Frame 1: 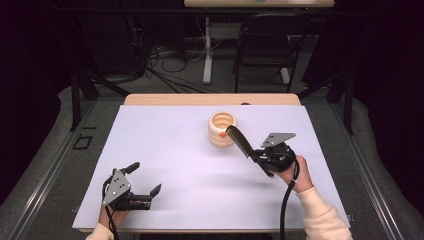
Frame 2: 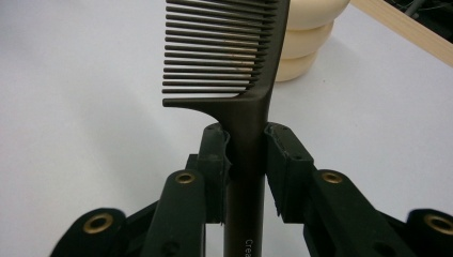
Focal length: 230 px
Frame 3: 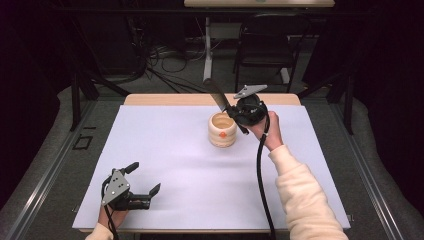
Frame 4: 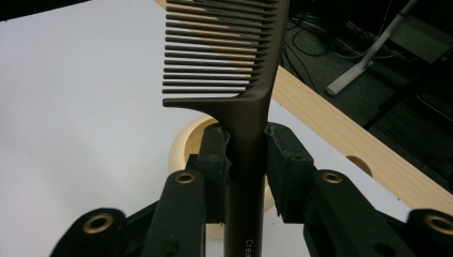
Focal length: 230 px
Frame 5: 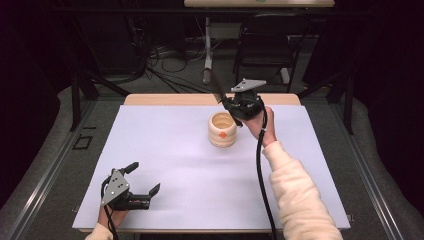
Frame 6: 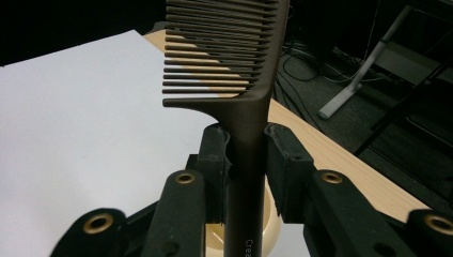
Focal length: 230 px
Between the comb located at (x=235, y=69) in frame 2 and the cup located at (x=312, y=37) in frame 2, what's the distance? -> A string stretched from the comb located at (x=235, y=69) in frame 2 to the cup located at (x=312, y=37) in frame 2 would measure 132 millimetres.
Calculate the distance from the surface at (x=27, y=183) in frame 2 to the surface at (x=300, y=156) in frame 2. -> Measured point to point, the surface at (x=27, y=183) in frame 2 and the surface at (x=300, y=156) in frame 2 are 207 millimetres apart.
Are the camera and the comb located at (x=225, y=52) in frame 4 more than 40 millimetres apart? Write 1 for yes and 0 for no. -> 1
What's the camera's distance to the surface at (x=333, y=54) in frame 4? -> The surface at (x=333, y=54) in frame 4 has a depth from the camera of 1605 millimetres.
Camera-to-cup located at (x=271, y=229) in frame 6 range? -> The distance between the camera and the cup located at (x=271, y=229) in frame 6 comes out to 180 millimetres.
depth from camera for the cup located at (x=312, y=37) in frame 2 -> The distance between the camera and the cup located at (x=312, y=37) in frame 2 comes out to 195 millimetres.
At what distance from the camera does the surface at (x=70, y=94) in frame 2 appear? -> The range from the camera to the surface at (x=70, y=94) in frame 2 is 218 millimetres.
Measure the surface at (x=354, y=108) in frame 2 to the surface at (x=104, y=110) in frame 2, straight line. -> The 3D distance between the surface at (x=354, y=108) in frame 2 and the surface at (x=104, y=110) in frame 2 comes to 247 millimetres.
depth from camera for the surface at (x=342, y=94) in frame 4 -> The camera sees the surface at (x=342, y=94) in frame 4 at a depth of 1383 millimetres.
